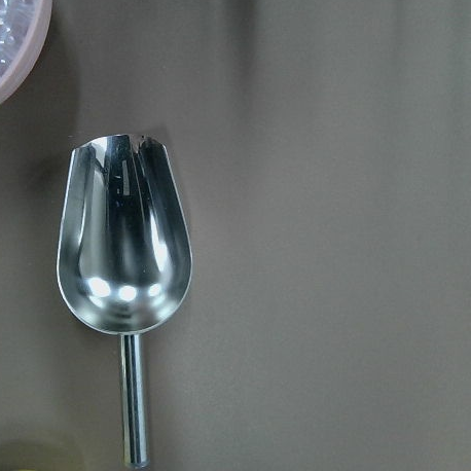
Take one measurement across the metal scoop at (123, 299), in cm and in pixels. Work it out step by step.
Physical span ≈ 22.1 cm
Opposite edges: (123, 135), (123, 439)
Apparent span = 439 - 135 = 304 px
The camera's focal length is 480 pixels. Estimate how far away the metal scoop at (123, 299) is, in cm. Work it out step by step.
Distance from the camera = focal length × physical span / apparent span = 480 × 22.1 / 304 = 34.9 cm
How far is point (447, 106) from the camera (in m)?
0.35
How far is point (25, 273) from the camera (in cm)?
38.3
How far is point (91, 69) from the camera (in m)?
0.36
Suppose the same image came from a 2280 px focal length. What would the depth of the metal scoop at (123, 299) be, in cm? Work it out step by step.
Distance from the camera = focal length × physical span / apparent span = 2280 × 22.1 / 304 = 165.8 cm
